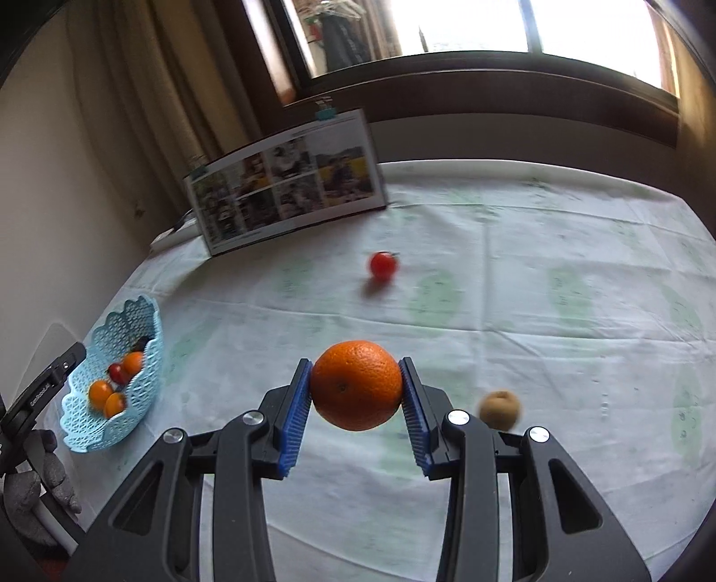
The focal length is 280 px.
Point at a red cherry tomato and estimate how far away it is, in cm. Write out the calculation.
Pixel: (384, 263)
Opposite edges: (369, 261), (396, 270)
Span in the image = sqrt((396 - 369)^2 + (270 - 261)^2) = 28 px
True span: about 2.5 cm
Distance from the camera = focal length * true span / span in the image = 280 * 2.5 / 28 = 25.0 cm
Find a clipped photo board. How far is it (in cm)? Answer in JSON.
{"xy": [314, 172], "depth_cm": 34.2}
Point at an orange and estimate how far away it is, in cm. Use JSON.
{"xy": [356, 383], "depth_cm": 9.5}
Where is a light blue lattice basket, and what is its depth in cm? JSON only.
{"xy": [133, 324], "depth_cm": 28.1}
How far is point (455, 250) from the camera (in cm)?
26.0
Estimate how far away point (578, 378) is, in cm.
13.6
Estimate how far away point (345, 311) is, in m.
0.243
